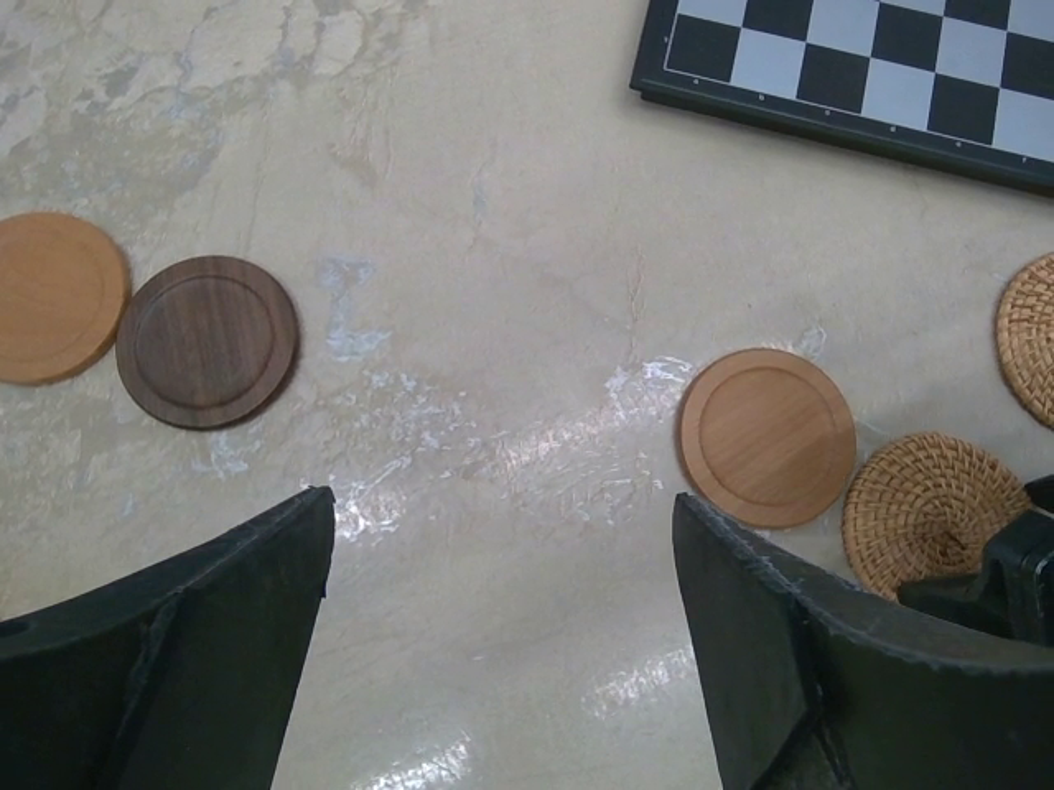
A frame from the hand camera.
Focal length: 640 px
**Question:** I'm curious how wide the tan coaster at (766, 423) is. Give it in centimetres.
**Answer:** 8.8 centimetres

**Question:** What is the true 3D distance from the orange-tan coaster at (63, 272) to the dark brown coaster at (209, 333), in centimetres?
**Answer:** 8.3 centimetres

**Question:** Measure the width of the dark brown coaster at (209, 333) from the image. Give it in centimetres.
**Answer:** 8.8 centimetres

